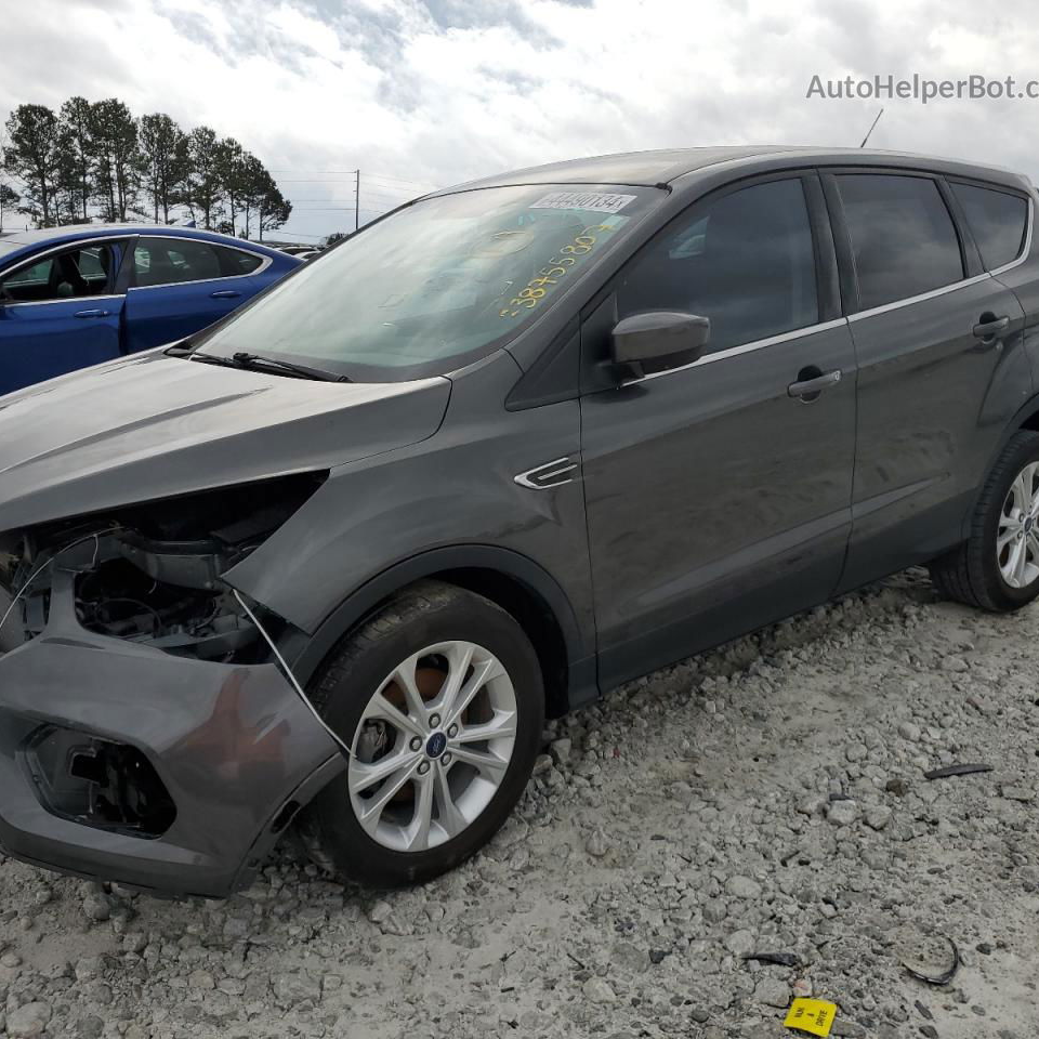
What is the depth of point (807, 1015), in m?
2.23
